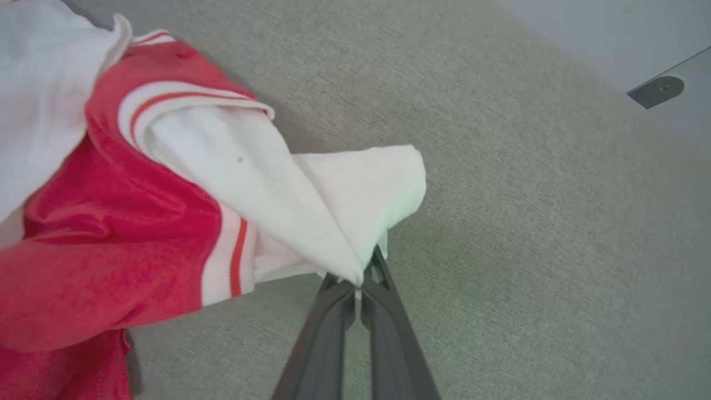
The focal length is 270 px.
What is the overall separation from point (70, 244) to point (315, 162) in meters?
0.12

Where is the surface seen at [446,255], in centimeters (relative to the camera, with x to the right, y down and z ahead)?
(5.4, 2.0, 16.3)

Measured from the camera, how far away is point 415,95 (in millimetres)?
179

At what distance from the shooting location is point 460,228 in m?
0.17

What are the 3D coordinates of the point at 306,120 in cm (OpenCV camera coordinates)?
(-3.0, -6.1, 16.6)

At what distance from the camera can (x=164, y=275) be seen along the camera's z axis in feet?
0.39

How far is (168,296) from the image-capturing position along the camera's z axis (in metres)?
0.12

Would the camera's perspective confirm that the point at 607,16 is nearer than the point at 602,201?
No

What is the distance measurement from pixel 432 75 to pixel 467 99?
2.8 centimetres

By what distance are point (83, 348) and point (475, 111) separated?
0.26 meters

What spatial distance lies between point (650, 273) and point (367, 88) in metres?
0.23

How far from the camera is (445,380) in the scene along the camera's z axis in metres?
0.15

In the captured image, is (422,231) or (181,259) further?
(422,231)

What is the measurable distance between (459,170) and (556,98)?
103 mm

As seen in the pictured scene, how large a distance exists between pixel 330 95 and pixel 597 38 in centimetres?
41.1

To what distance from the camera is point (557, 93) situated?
0.650ft

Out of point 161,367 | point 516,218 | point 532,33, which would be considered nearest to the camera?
point 161,367

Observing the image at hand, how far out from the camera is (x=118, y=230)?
126 mm

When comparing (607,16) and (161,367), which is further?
(607,16)

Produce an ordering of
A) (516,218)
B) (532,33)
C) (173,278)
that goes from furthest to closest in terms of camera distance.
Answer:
(532,33) → (516,218) → (173,278)

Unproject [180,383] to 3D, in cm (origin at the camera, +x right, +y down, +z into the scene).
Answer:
(-9.5, 8.8, 14.4)

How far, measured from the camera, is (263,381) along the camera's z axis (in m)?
0.15

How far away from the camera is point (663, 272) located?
0.18 meters
